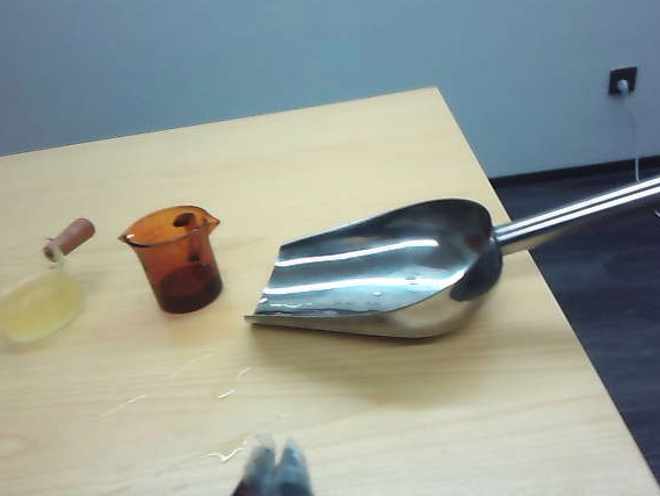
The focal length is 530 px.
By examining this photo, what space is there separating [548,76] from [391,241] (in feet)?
5.410

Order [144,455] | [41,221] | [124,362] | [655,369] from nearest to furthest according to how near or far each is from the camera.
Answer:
[144,455]
[124,362]
[41,221]
[655,369]

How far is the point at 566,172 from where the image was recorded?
196.2 centimetres

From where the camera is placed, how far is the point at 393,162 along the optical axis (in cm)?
55.8

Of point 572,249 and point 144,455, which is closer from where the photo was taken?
point 144,455

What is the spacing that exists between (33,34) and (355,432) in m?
1.824

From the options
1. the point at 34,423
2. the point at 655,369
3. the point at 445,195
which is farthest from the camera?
the point at 655,369

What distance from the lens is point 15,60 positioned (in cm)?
169.0

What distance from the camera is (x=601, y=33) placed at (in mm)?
1691

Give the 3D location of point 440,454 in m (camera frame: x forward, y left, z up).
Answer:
(0.250, -0.052, -0.098)

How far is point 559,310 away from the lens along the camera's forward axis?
32.4cm

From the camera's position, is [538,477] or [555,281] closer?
[538,477]

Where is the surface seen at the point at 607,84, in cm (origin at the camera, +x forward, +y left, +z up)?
(178.1, -92.7, 54.7)

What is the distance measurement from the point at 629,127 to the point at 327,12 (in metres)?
1.123

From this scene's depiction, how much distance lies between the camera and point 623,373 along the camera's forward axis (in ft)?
3.994

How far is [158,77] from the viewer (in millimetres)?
1700

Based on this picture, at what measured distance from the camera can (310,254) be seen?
38.5 cm

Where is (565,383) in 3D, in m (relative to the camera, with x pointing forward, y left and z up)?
(0.274, -0.122, -0.070)

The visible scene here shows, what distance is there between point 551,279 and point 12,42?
5.921ft

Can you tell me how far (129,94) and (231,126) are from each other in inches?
44.95

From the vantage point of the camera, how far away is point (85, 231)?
44.3cm

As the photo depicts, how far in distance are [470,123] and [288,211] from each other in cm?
150.3

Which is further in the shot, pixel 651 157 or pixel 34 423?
pixel 651 157
